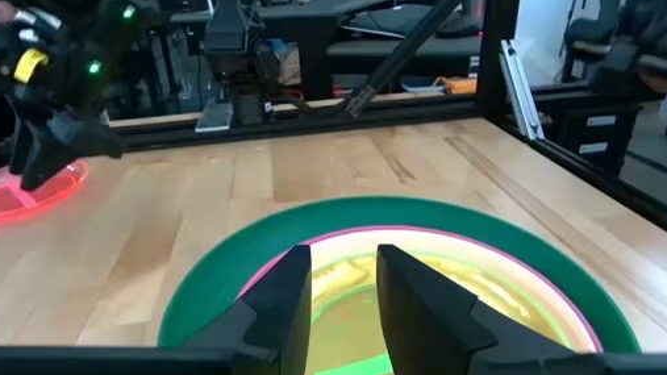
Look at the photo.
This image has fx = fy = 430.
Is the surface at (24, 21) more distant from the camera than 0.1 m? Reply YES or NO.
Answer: YES
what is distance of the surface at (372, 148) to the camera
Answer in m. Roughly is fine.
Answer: 0.57
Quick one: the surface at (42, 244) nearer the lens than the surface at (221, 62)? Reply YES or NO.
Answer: YES
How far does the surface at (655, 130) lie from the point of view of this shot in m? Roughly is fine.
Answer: 2.65
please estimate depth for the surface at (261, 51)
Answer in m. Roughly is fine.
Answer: 0.57
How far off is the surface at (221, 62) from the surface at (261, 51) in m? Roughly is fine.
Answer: 0.06
